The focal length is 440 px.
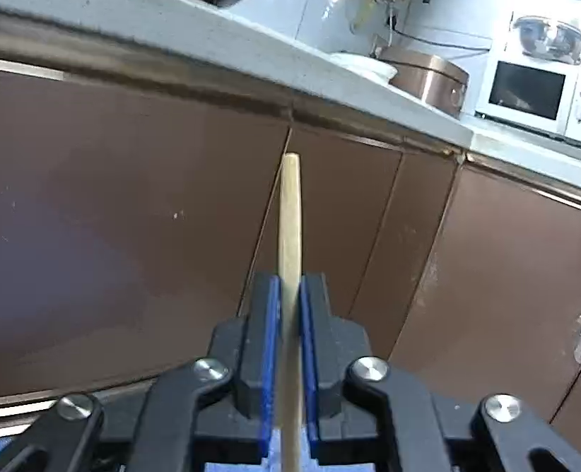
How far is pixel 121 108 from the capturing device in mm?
305

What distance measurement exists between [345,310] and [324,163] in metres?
0.318

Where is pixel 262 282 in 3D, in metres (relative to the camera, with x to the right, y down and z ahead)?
(-0.007, 0.013, 0.117)

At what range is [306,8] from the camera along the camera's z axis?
1134 mm

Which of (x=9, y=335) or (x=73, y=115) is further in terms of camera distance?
(x=9, y=335)

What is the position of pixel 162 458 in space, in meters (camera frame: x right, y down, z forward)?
(-0.020, 0.036, 0.060)

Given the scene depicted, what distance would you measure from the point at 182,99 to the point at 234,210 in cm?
13.8

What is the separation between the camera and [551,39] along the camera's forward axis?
113.6 cm

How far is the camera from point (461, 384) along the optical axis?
36.89 inches

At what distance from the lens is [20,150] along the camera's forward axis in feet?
0.849

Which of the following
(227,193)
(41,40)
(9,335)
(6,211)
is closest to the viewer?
(41,40)

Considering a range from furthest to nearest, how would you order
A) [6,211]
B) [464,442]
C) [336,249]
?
[336,249], [6,211], [464,442]

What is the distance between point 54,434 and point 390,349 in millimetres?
1051

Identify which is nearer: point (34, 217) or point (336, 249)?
point (34, 217)

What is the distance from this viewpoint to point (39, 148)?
0.269 meters

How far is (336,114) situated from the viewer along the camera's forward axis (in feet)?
1.656

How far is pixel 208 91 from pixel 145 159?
0.082 meters

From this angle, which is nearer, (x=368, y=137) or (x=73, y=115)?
(x=73, y=115)

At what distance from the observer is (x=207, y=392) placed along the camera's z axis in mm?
75

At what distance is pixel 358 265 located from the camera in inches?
28.10

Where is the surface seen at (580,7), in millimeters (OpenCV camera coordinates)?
(1052, -770, 1132)

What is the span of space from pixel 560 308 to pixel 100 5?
0.939 m

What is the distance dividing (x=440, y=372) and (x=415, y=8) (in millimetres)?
1305
